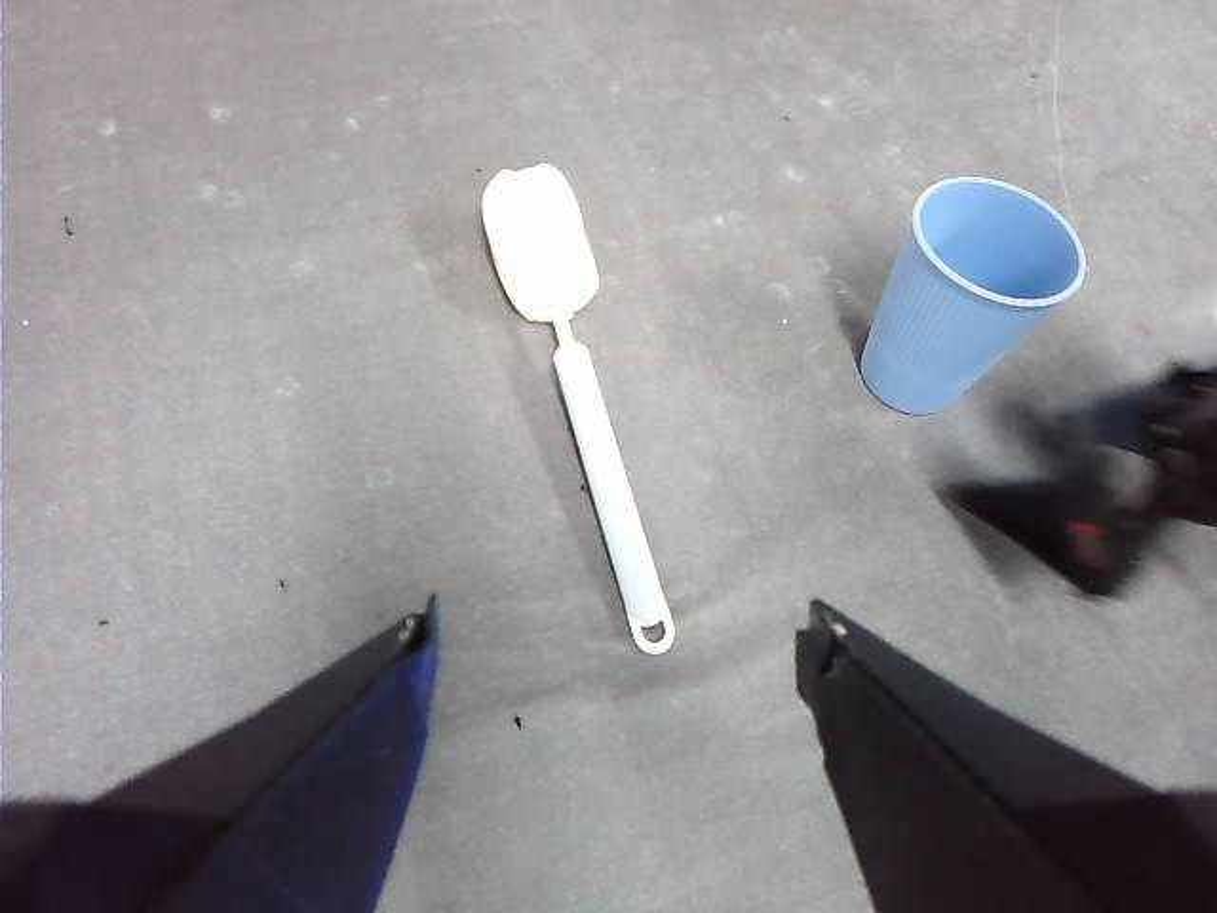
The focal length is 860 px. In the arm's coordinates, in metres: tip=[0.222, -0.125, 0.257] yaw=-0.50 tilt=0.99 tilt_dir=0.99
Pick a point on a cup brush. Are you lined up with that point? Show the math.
Cup brush: pixel (580, 407)
Spot straight below the gripper: (550, 907)
Offset right in the image ≈ 0.004 m
Offset up in the image ≈ 0.221 m
Image right, in the arm's axes = (cos(yaw), sin(yaw)) = (cos(-0.50), sin(-0.50)) = (0.878, -0.479)
Image up, in the arm's axes = (-sin(yaw), cos(yaw)) = (0.479, 0.878)
Move = offset right * image right + offset up * image up = 0.004 * (0.878, -0.479) + 0.221 * (0.479, 0.878) = (0.109, 0.192) m
Target = tip + move = (0.222, -0.125) + (0.109, 0.192) = (0.331, 0.067) m
Length of the move = sqrt(0.109^2 + 0.192^2) = 0.221 m
Lined up (within 0.02 m)? 0.221 >= 0.02, so no
